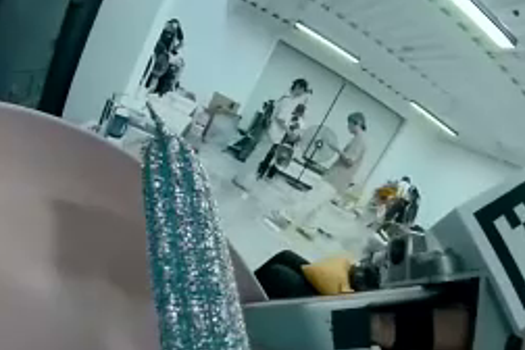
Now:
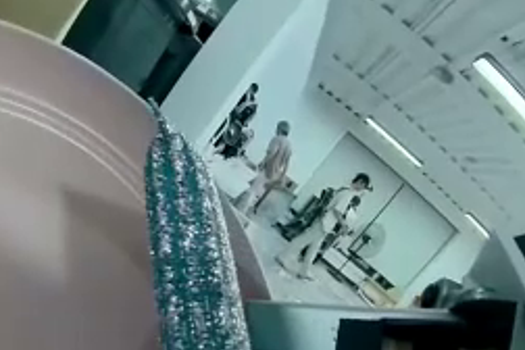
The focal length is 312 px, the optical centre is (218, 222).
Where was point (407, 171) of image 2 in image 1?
[346, 70]
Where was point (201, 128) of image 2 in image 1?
[128, 71]
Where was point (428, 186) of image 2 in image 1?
[369, 81]
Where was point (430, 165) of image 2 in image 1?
[367, 60]
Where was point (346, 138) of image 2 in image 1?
[279, 46]
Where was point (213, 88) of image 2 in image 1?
[131, 28]
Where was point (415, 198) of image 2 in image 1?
[358, 94]
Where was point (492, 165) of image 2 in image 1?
[429, 51]
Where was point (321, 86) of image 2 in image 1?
out of view
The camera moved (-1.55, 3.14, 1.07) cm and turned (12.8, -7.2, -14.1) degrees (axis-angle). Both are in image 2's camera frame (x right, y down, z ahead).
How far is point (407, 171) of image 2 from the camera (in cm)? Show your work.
Same point in image 1: (346, 70)
Lens distortion: too large to triangulate
Depth by eye ≈ 444.6 cm
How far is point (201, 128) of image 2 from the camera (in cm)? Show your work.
Same point in image 1: (128, 71)
Lens distortion: too large to triangulate
Depth by eye ≈ 139.2 cm
